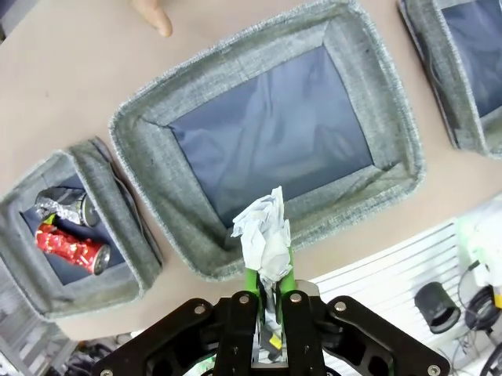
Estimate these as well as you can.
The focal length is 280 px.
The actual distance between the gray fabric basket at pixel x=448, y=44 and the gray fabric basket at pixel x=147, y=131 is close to 0.360 m.
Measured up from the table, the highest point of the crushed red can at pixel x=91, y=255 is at 0.054 m.
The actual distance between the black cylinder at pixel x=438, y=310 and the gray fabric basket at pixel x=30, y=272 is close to 0.837 m.
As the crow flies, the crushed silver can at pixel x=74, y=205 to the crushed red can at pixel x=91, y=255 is 0.078 m.
